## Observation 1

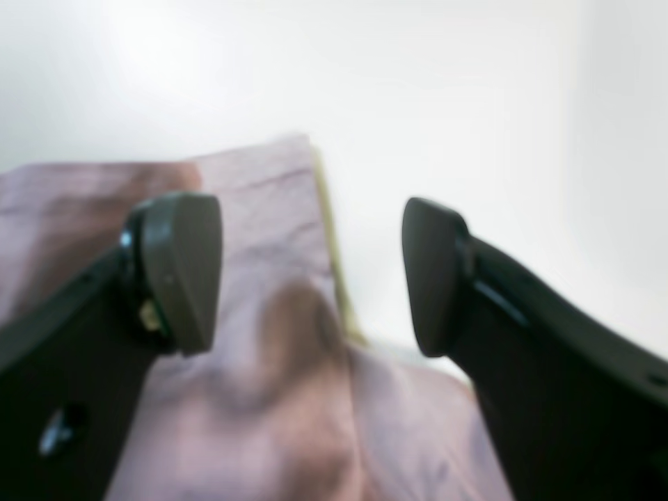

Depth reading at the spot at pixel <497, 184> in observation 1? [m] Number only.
0.164
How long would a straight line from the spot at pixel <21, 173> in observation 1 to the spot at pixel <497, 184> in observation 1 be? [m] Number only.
0.202
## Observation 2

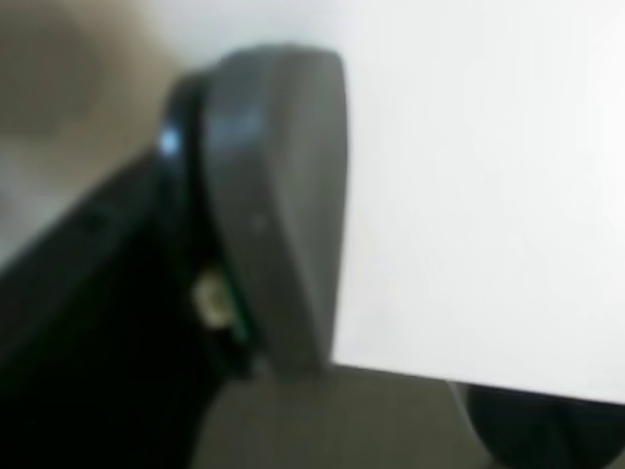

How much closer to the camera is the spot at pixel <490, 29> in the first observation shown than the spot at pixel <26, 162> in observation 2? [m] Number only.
0.068
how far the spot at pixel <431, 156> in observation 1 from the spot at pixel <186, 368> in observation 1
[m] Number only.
0.139
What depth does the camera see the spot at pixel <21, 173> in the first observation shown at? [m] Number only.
0.155
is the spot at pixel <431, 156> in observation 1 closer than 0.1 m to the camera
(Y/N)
N.
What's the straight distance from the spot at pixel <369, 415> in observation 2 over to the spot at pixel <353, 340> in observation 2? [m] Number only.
0.785
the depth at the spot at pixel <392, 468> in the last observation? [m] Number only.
1.003
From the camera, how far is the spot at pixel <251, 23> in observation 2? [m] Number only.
0.217
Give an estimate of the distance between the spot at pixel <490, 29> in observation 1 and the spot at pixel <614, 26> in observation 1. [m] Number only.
0.051
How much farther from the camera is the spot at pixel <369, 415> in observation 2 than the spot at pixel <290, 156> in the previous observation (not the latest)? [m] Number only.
0.830
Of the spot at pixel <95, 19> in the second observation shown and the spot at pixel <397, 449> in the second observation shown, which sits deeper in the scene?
spot at pixel <397, 449> in the second observation shown
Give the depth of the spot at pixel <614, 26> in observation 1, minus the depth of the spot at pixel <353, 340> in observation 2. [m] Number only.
-0.067
